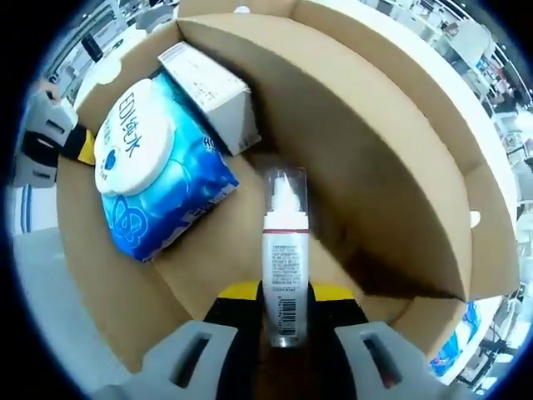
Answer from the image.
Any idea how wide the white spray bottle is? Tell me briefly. In reality, the white spray bottle is 0.028 m wide.
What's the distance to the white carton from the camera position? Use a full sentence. The range from the camera to the white carton is 0.074 m.
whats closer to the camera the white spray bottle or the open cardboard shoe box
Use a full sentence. Of the two, the white spray bottle and the open cardboard shoe box, the one nearest the camera is the open cardboard shoe box.
